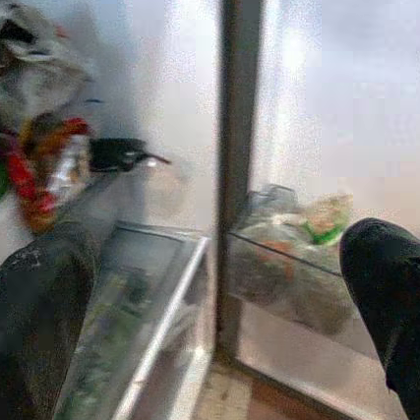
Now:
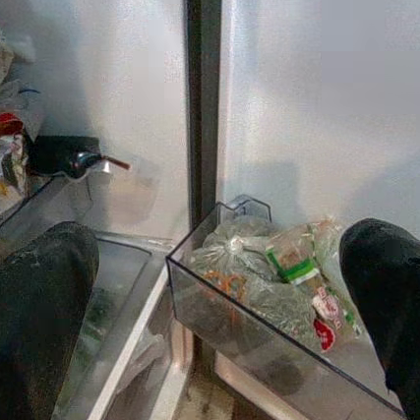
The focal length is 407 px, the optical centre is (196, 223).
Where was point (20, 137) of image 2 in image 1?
[86, 136]
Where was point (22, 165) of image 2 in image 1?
[86, 160]
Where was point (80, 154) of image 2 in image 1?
[128, 153]
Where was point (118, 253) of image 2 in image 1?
[153, 242]
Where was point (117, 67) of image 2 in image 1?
[163, 82]
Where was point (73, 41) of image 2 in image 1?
[129, 62]
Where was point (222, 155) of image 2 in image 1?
[247, 153]
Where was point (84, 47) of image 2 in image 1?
[137, 67]
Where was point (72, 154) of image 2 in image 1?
[123, 153]
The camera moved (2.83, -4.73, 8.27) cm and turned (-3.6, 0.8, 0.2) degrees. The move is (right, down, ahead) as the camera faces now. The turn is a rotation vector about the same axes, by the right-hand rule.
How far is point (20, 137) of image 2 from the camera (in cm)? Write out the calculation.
Same point in image 1: (86, 136)
Lens distortion: small
Without the rotation = (86, 136) rotated by (3.6, -0.8, -0.2) degrees = (78, 109)
Shift in x = 78 − 20 = 58 px
Pixels from centre = 78 − 196 = -118 px
Depth = (focal length × move right − pixels from centre × move ahead) / shift = (407 × 2.83 − (-118) × 8.27) / 58 = (1151.81 − (-975.86)) / 58 = 2127.67 / 58 = 36.7 cm
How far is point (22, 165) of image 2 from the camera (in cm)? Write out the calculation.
Same point in image 1: (86, 160)
Lens distortion: small
Without the rotation = (86, 160) rotated by (3.6, -0.8, -0.2) degrees = (78, 134)
Shift in x = 78 − 22 = 56 px
Pixels from centre = 78 − 196 = -118 px
Depth = (focal length × move right − pixels from centre × move ahead) / shift = (407 × 2.83 − (-118) × 8.27) / 56 = (1151.81 − (-975.86)) / 56 = 2127.67 / 56 = 38.0 cm
